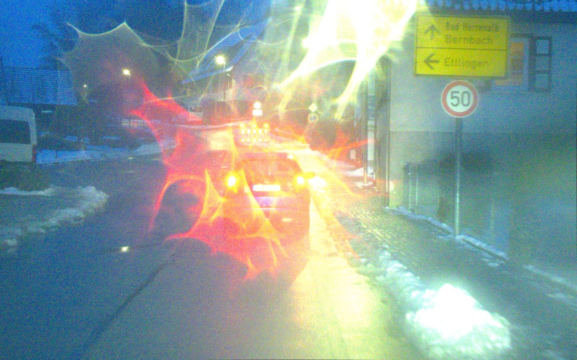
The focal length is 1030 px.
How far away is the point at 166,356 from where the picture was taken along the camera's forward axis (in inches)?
314

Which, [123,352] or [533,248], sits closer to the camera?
[123,352]

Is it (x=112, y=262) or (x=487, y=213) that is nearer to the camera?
(x=112, y=262)

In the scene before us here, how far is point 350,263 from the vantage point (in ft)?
46.7

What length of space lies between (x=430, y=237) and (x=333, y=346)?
848 cm

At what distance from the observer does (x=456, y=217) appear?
1817 cm

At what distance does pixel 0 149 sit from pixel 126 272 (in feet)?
70.3

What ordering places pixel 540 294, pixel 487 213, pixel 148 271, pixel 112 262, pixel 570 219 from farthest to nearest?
1. pixel 487 213
2. pixel 112 262
3. pixel 148 271
4. pixel 570 219
5. pixel 540 294

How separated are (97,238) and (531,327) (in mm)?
10547

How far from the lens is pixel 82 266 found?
13.5 meters

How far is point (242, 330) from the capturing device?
8.98 m

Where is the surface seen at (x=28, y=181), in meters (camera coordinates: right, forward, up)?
(-7.08, 28.20, -0.16)

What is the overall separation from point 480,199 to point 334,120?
43337mm

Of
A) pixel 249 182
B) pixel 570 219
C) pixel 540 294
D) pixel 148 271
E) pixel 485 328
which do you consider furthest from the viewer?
pixel 249 182

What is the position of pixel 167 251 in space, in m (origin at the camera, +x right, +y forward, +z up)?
(-1.84, 15.94, -1.16)

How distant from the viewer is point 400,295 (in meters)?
11.0

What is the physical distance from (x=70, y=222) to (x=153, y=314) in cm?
1193

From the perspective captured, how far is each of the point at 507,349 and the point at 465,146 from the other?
8981 mm

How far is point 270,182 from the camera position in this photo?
18.9m

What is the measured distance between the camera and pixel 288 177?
61.8 ft

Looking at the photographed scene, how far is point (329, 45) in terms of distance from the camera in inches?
2836

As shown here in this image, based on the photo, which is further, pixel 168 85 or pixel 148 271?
pixel 168 85

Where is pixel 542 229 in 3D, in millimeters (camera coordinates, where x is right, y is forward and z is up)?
(2978, 11999, -615)
